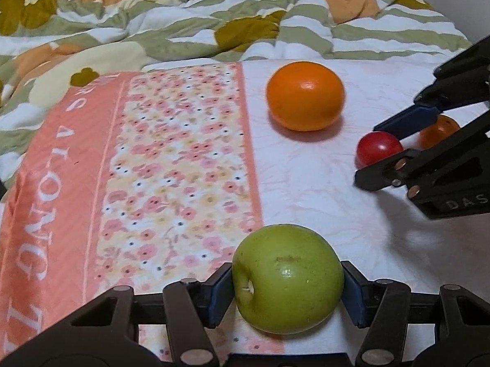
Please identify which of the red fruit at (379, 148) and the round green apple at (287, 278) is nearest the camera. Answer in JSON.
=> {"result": "round green apple"}
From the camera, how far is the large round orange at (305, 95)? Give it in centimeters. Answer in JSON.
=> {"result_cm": 20.0}
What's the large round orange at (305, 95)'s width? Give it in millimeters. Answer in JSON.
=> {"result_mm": 57}
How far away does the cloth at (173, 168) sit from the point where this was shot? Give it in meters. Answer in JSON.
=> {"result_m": 0.202}
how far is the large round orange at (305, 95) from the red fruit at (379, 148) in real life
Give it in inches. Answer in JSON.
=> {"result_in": 2.4}
